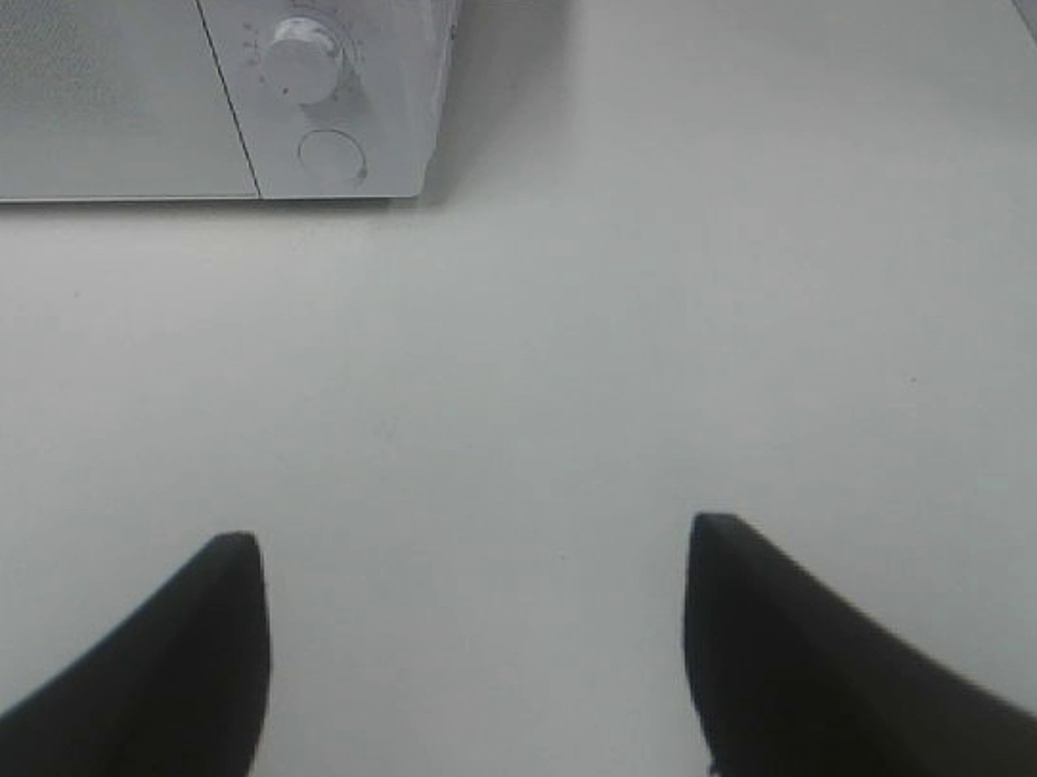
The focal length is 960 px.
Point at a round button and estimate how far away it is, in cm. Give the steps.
Pixel: (307, 60)
Opposite edges: (289, 99), (323, 24)
Apparent span = √((323 - 289)² + (99 - 24)²) = 82 px
Physical span ≈ 3.8 cm
Depth = focal length · physical span / apparent span = 960 · 3.8 / 82 = 44.5 cm
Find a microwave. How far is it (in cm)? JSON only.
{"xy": [39, 60], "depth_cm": 47.0}
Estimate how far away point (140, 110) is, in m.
0.49
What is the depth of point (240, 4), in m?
0.44
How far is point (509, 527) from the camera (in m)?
0.41
